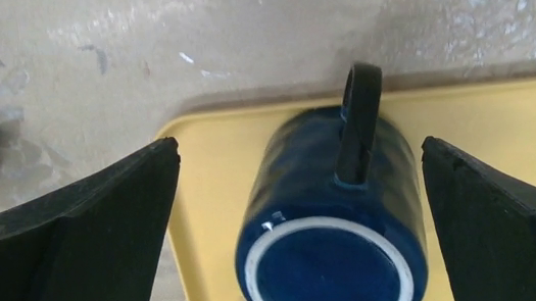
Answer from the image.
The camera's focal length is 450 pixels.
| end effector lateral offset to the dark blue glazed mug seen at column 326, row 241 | Right 0.011 m. |
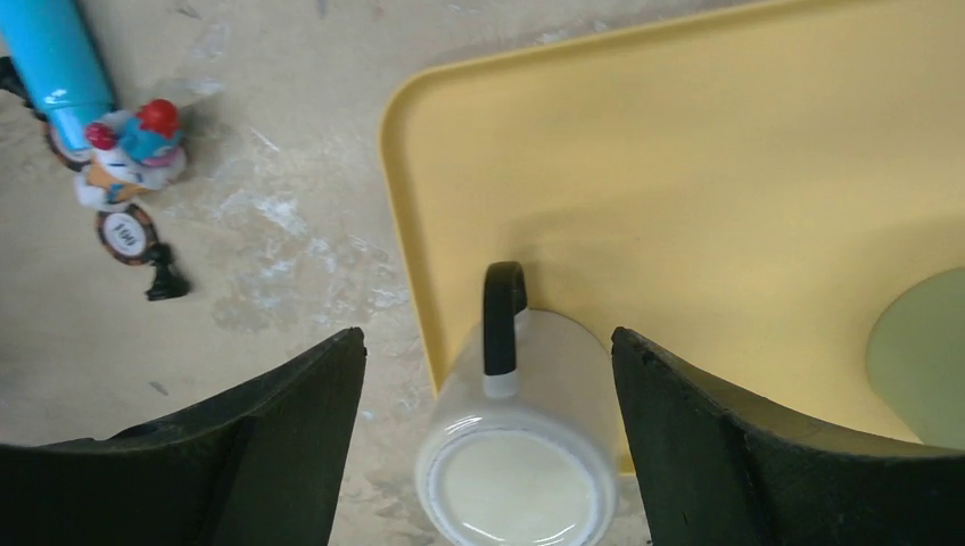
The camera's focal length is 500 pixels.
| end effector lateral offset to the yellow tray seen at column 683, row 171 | Right 0.088 m. |
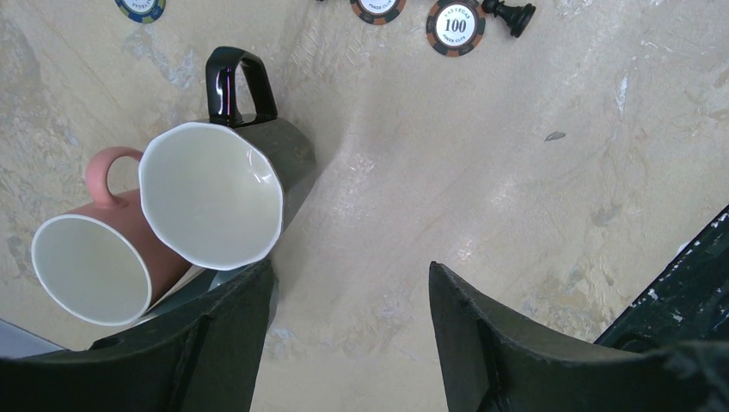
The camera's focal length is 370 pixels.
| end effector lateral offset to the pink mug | Left 0.184 m. |
